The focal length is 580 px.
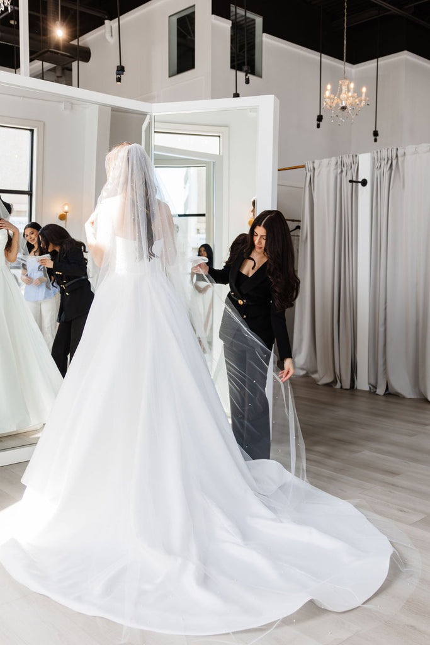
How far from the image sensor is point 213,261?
3.69m

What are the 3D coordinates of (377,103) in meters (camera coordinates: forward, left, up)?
(8.92, -2.48, 3.35)

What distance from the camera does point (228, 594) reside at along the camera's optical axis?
189cm

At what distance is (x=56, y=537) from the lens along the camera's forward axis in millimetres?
2195

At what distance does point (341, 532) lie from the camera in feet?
7.70

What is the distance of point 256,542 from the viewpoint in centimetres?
218

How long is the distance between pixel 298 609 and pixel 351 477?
1.48m

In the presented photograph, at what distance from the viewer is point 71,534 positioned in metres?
2.19

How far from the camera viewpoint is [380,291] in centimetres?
569

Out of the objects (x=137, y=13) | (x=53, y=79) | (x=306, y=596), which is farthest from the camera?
(x=53, y=79)

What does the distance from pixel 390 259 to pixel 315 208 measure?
3.49ft

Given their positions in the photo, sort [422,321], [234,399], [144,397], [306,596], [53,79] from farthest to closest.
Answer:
[53,79] > [422,321] > [234,399] > [144,397] > [306,596]

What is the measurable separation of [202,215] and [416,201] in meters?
2.68

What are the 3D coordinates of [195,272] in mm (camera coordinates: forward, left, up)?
(3088, 103, 265)

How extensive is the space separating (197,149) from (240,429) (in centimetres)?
182

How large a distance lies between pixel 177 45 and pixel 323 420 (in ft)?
18.1

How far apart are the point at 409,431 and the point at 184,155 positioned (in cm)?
256

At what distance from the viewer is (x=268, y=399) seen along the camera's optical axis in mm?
2955

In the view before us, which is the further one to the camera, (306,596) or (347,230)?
(347,230)

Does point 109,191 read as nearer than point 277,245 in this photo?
Yes

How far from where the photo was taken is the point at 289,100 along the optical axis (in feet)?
27.6

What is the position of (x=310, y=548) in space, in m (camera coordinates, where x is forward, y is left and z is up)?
(2.17, -0.36, -0.84)
